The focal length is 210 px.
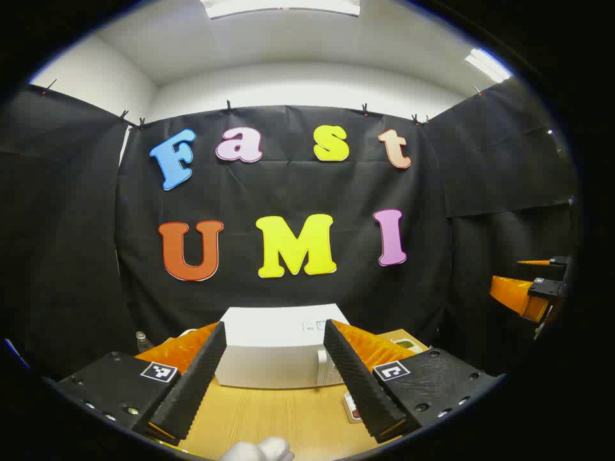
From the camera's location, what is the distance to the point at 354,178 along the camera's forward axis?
36.56 inches

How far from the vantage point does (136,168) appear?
69.1 cm

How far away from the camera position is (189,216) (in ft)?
2.532

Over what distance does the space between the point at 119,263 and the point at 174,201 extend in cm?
43.2

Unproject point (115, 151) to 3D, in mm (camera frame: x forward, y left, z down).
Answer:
(580, 897, -452)

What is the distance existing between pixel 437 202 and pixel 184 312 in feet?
4.614

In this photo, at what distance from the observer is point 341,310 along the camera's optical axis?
0.849 m

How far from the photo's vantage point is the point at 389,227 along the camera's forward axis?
913 mm

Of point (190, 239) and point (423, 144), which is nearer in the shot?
point (190, 239)

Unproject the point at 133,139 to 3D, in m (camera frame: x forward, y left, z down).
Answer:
(0.684, 0.895, -0.571)

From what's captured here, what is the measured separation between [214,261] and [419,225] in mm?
991

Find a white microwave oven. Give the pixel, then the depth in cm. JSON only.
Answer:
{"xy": [275, 349], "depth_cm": 40.4}

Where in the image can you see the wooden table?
(268, 419)

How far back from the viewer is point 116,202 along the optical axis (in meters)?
0.622

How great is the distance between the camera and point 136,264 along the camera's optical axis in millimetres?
655

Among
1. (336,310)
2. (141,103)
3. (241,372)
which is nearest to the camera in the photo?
(241,372)

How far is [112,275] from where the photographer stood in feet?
1.854

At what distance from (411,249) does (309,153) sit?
0.718 metres
